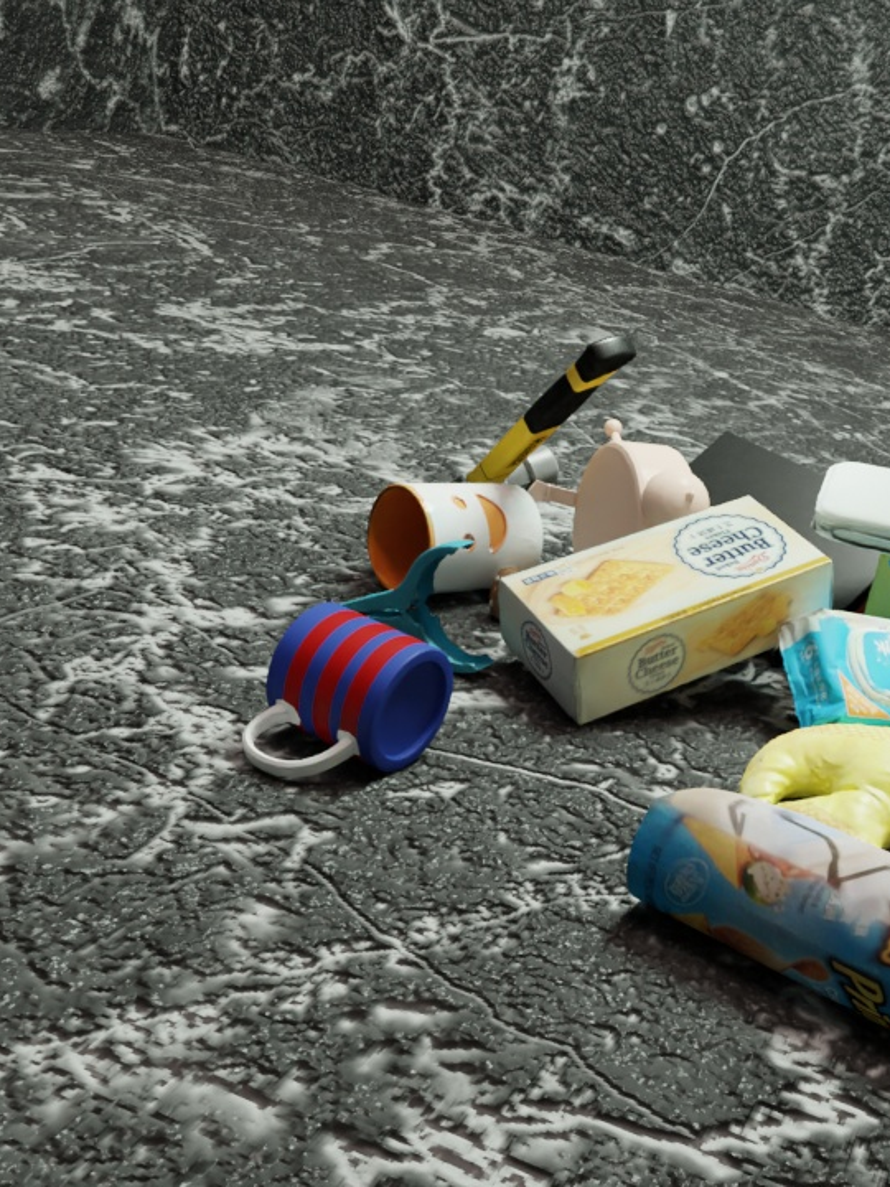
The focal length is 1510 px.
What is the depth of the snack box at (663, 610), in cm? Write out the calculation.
Edge pixels: (514, 656), (819, 549)
Real size ≈ 22.0 cm
Apparent size = sqrt((819 - 514)^2 + (656 - 549)^2) = 323 px
Distance from the camera = focal length * real size / apparent size = 1510 * 22.0 / 323 = 102.8 cm
